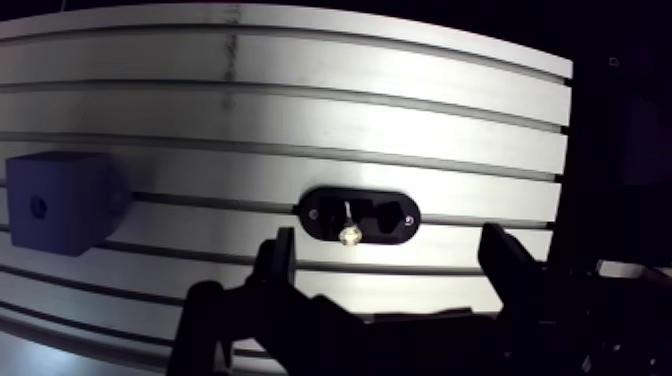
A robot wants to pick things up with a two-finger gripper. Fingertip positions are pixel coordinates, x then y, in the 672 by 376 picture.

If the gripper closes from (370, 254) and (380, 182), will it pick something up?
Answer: Yes

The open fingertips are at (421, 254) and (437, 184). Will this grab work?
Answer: No

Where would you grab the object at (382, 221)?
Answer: [[364, 253], [370, 183]]

